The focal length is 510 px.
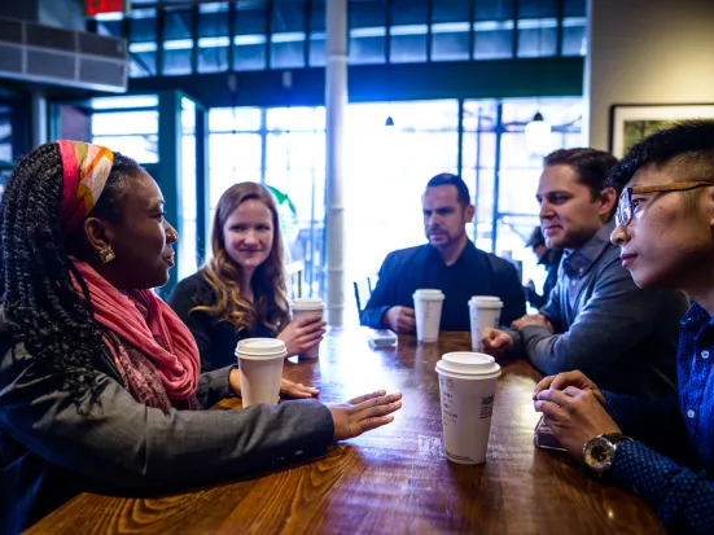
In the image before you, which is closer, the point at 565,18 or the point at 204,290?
the point at 204,290

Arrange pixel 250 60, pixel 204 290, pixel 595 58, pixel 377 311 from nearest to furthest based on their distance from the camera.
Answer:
pixel 204 290, pixel 377 311, pixel 595 58, pixel 250 60

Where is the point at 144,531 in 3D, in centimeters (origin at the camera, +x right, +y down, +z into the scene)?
(-32, 40, 76)

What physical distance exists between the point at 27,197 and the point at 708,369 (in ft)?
4.85

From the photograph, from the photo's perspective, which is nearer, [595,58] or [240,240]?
[240,240]

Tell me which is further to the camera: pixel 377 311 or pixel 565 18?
pixel 565 18

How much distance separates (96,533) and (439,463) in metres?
0.62

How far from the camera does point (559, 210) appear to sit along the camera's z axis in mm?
2019

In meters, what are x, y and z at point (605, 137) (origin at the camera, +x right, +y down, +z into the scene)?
(2.23, -1.16, 4.61)

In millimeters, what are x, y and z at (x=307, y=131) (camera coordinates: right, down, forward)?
(-593, -1630, 6050)

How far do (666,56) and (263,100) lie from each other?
13.0ft

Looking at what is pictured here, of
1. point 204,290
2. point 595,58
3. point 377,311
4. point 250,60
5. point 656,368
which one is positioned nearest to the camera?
point 656,368

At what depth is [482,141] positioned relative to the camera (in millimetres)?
5669

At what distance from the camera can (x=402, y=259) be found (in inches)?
122

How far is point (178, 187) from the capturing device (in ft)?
17.7

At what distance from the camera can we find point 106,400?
2.94ft

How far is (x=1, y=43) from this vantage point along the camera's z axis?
445 centimetres

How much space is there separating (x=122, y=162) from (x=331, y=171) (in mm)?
3977

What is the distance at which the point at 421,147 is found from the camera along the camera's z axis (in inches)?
258

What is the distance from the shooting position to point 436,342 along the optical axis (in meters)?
2.17

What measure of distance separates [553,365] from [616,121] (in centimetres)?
374

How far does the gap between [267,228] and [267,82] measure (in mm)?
4008

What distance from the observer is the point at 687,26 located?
4478 millimetres
